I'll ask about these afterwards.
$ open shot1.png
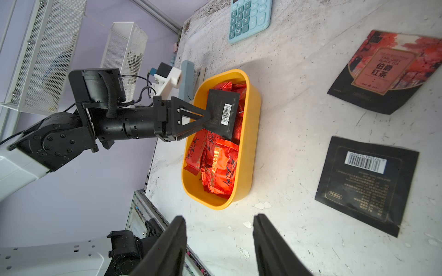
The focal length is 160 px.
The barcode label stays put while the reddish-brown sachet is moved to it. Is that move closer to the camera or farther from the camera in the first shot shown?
closer

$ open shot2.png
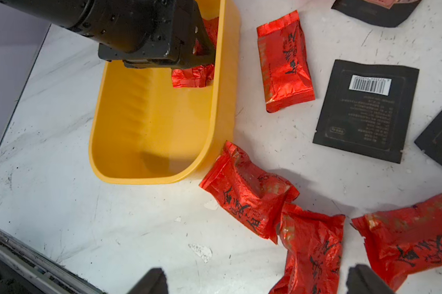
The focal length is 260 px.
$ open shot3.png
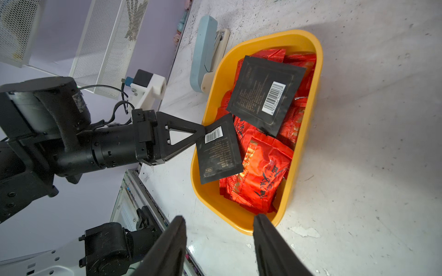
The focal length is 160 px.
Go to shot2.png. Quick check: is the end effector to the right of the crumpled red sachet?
no

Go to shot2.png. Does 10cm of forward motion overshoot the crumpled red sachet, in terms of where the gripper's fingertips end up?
yes

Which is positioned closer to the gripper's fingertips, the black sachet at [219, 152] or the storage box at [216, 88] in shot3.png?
the black sachet

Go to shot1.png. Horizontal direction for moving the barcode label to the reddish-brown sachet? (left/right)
left

